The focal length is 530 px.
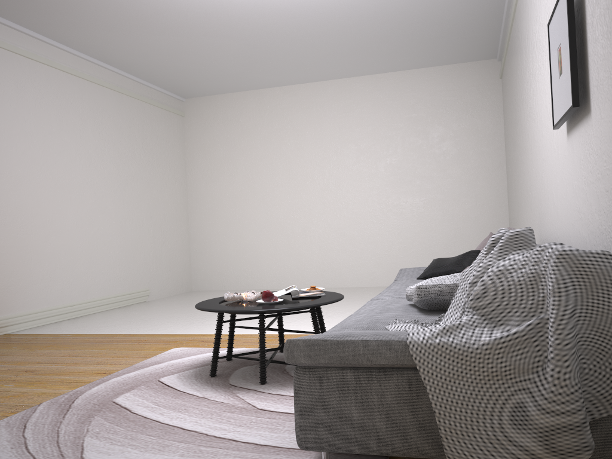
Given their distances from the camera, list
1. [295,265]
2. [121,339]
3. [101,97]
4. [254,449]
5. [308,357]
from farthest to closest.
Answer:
[295,265] → [101,97] → [121,339] → [254,449] → [308,357]

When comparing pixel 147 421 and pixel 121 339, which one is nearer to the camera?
pixel 147 421

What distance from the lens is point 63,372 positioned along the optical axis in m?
3.56

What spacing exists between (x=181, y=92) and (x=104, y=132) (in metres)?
1.91

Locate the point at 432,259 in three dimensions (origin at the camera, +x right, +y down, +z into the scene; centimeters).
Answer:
(155, 43, 782)

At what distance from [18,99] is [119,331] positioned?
2709 mm

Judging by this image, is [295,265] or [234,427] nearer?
[234,427]

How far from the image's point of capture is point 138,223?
24.6ft

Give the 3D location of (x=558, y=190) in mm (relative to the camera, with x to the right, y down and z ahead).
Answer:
(1411, -239, 3230)

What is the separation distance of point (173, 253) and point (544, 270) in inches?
291

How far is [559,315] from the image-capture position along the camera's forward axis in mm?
1514

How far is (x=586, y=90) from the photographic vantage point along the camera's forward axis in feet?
7.76

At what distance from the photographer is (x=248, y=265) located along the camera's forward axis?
8.58 m

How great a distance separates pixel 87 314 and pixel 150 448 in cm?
480

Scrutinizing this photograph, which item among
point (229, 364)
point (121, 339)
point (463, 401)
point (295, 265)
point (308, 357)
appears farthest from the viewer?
point (295, 265)

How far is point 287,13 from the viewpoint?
18.5 feet

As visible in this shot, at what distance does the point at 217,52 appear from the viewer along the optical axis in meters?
6.71

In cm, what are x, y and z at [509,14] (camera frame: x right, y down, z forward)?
(200, -237, 582)

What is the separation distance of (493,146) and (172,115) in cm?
501

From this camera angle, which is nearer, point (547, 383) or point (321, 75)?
point (547, 383)

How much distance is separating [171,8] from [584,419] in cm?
531

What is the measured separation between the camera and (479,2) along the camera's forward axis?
18.4 ft

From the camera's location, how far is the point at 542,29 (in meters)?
3.51
